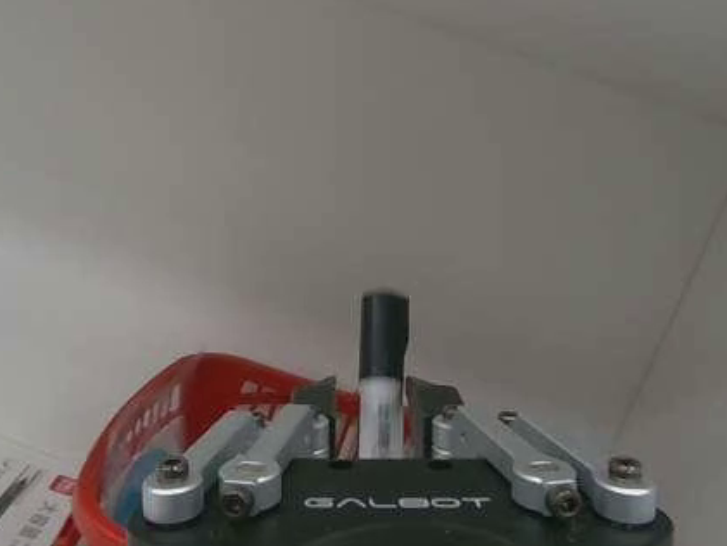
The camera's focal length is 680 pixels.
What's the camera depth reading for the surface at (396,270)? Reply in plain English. That's 38.9 cm.
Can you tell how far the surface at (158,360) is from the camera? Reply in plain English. The depth is 41.1 cm.
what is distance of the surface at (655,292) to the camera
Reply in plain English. The depth is 38.1 cm.
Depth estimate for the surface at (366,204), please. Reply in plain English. Somewhere near 38.1 cm.
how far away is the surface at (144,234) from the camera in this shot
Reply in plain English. I'd estimate 39.4 cm.
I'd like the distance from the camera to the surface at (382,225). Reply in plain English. That's 38.3 cm.
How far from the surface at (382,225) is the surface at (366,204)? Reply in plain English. About 1.5 cm, straight-line.
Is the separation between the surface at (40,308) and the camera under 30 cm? Nope
